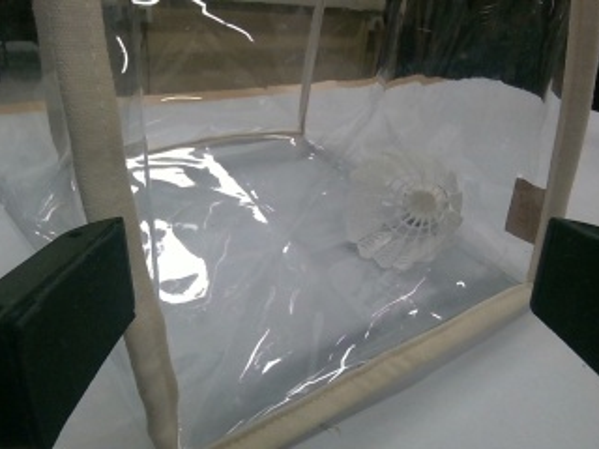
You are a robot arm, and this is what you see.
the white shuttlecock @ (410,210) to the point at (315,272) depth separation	0.068 meters
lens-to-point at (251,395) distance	0.152 meters
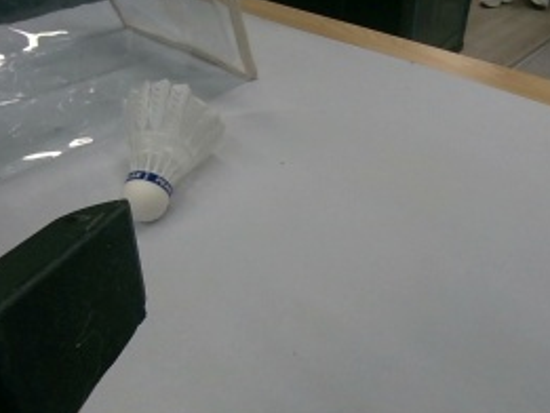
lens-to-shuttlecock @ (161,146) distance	0.276 meters
